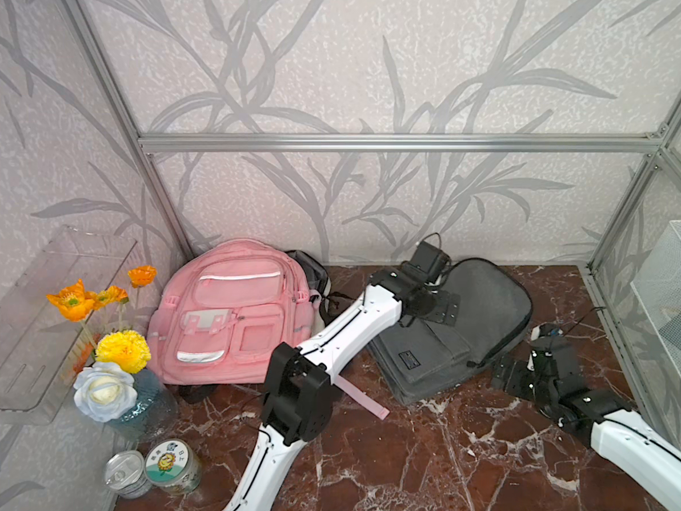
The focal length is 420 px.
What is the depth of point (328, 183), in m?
1.07
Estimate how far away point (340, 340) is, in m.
0.61
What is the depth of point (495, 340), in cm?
97.5
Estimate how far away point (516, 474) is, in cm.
86.0
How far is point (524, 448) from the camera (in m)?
0.89
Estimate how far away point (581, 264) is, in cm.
126.1
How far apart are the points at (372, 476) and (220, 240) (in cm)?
76.7
